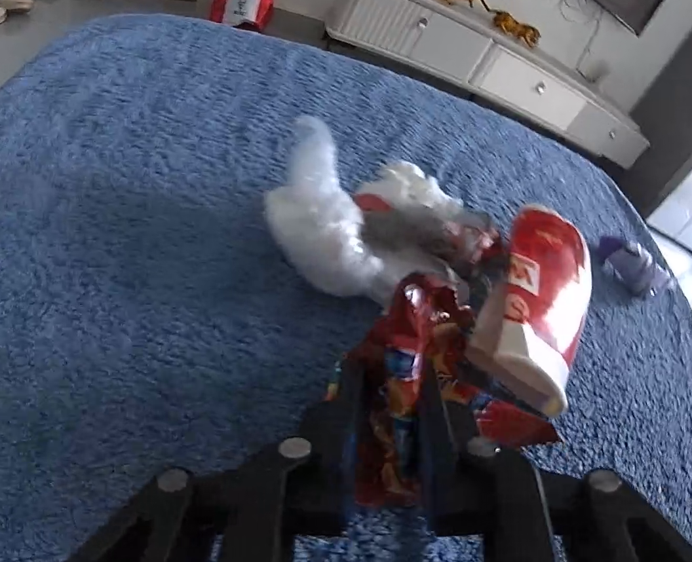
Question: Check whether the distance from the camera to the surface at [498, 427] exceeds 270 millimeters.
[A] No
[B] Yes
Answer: [A] No

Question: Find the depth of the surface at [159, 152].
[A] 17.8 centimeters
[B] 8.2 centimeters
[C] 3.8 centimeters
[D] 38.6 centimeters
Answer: [A] 17.8 centimeters

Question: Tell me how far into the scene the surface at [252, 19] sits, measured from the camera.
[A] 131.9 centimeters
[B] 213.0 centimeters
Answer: [A] 131.9 centimeters

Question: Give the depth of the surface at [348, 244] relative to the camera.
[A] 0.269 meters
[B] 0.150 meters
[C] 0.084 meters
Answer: [B] 0.150 meters

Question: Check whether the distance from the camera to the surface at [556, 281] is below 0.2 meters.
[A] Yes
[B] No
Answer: [A] Yes

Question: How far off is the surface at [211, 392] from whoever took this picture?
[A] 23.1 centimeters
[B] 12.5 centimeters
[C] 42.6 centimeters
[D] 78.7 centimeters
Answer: [B] 12.5 centimeters

